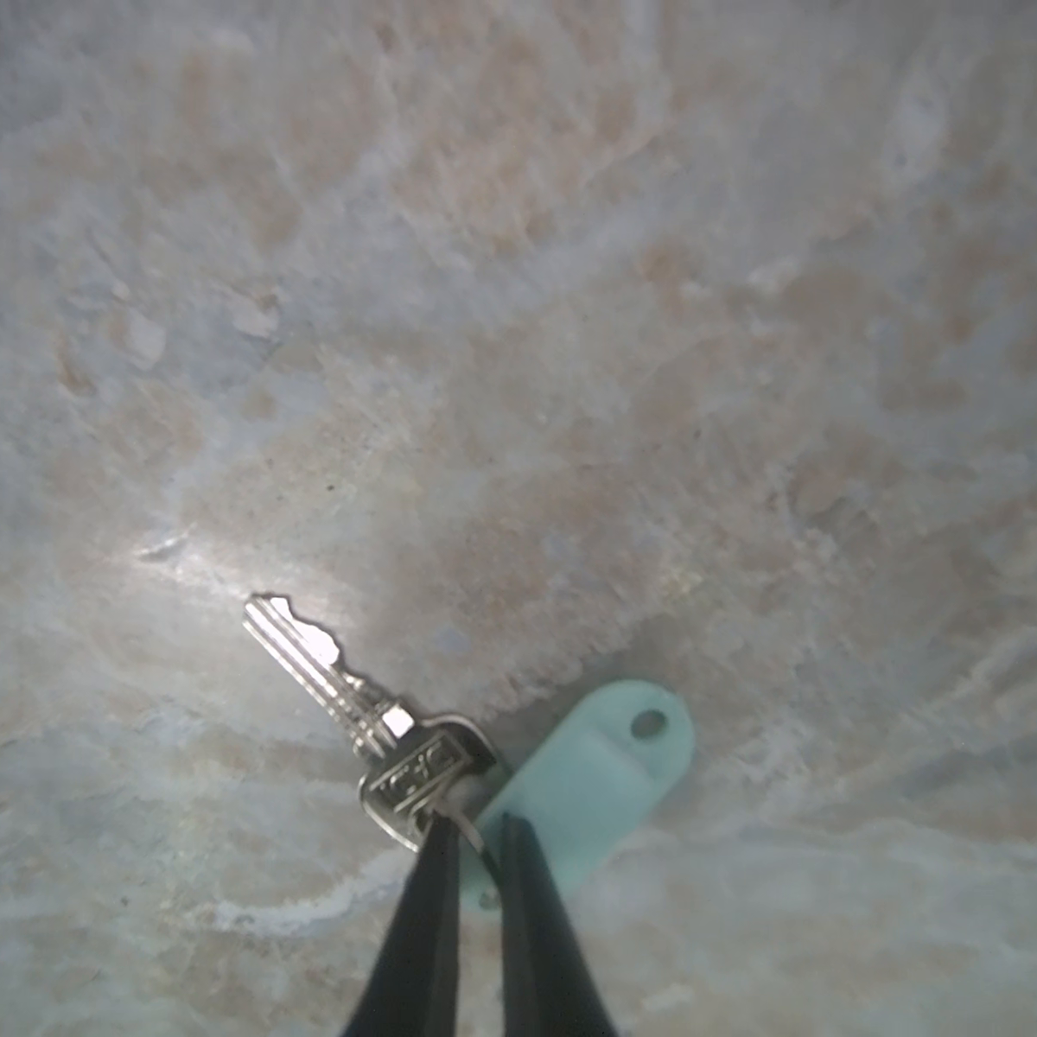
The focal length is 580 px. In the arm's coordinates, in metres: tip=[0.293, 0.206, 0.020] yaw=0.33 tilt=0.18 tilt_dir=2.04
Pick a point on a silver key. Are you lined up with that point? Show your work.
Silver key: pixel (417, 750)
Where the gripper would land: (493, 808)
Error right in the picture ≈ -0.013 m
Error up in the picture ≈ 0.013 m
Picture right, in the arm's axes = (cos(yaw), sin(yaw)) = (cos(0.33), sin(0.33)) = (0.946, 0.324)
Picture up, in the arm's axes = (-sin(yaw), cos(yaw)) = (-0.324, 0.946)
Move = error right * picture right + error up * picture up = -0.013 * (0.946, 0.324) + 0.013 * (-0.324, 0.946) = (-0.017, 0.008) m
New position = tip + move = (0.293, 0.206) + (-0.017, 0.008) = (0.276, 0.214) m
Length of the move = sqrt((-0.017)^2 + 0.008^2) = 0.019 m
Lined up (within 0.02 m)? 0.019 < 0.02, so yes
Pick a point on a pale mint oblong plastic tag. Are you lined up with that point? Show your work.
Pale mint oblong plastic tag: pixel (613, 758)
Where the gripper would land: (493, 808)
Error right in the picture ≈ 0.019 m
Error up in the picture ≈ 0.013 m
Picture right, in the arm's axes = (cos(yaw), sin(yaw)) = (cos(0.33), sin(0.33)) = (0.946, 0.324)
Picture up, in the arm's axes = (-sin(yaw), cos(yaw)) = (-0.324, 0.946)
Move = error right * picture right + error up * picture up = 0.019 * (0.946, 0.324) + 0.013 * (-0.324, 0.946) = (0.014, 0.018) m
New position = tip + move = (0.293, 0.206) + (0.014, 0.018) = (0.307, 0.224) m
Length of the move = sqrt(0.014^2 + 0.018^2) = 0.023 m
Lined up (within 0.02 m)? 0.023 >= 0.02, so no
